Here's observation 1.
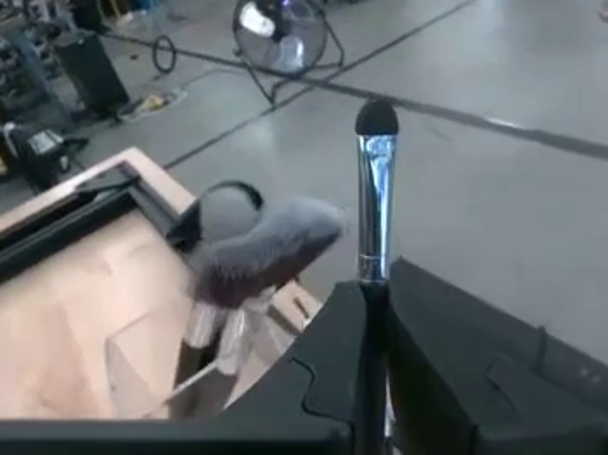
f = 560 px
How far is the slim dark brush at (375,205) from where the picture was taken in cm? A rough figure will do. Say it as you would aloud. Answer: ten centimetres
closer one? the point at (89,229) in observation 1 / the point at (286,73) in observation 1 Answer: the point at (89,229) in observation 1
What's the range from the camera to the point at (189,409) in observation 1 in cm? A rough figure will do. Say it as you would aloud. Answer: twenty-two centimetres
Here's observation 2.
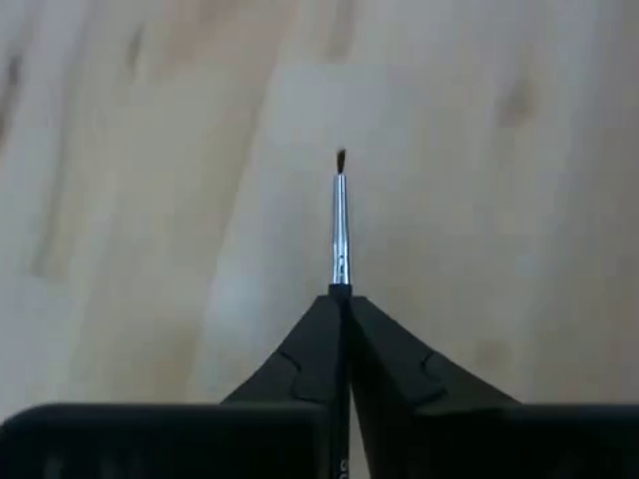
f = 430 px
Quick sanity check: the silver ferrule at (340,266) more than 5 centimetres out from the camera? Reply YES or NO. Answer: YES
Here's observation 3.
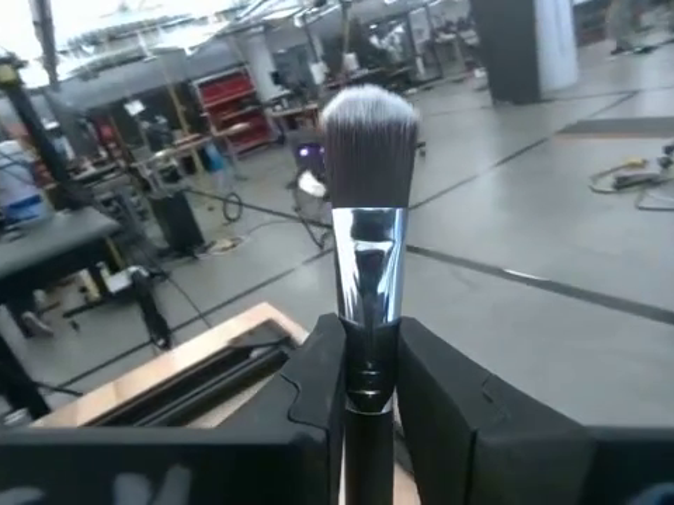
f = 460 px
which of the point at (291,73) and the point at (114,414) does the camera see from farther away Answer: the point at (291,73)
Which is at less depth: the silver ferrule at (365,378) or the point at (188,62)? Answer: the silver ferrule at (365,378)
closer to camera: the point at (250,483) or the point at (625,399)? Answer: the point at (250,483)
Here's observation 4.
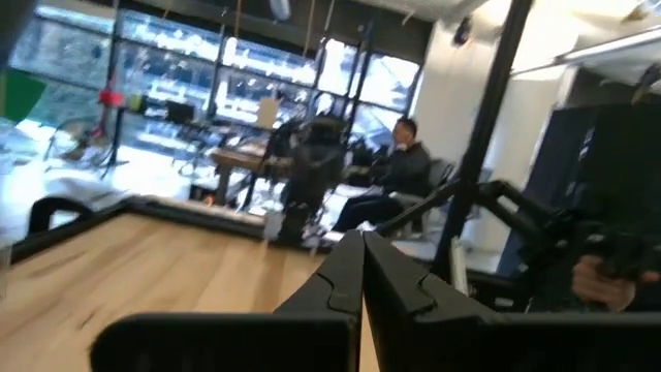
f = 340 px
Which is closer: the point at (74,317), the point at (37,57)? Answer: the point at (74,317)
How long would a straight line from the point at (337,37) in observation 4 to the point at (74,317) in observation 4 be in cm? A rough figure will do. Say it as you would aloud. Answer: four hundred thirty-two centimetres
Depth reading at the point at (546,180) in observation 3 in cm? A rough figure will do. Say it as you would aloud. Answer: three hundred ten centimetres
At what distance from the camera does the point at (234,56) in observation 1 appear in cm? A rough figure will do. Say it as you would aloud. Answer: four hundred eight centimetres
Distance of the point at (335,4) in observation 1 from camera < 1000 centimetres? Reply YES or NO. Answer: YES
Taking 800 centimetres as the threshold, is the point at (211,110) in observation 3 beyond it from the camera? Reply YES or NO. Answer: NO
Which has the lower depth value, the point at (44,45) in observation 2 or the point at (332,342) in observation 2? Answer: the point at (332,342) in observation 2
